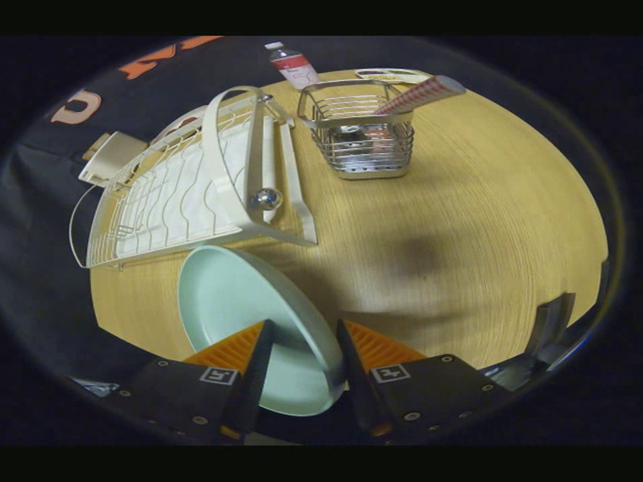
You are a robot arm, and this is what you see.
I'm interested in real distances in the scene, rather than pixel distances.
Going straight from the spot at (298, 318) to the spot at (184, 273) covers 0.142 m.
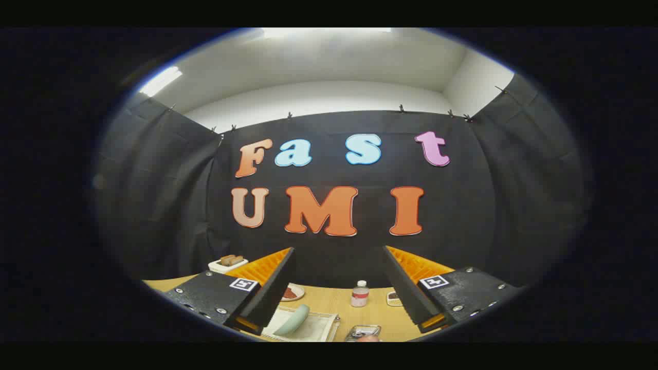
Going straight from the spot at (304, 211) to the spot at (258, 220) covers 0.284 m.
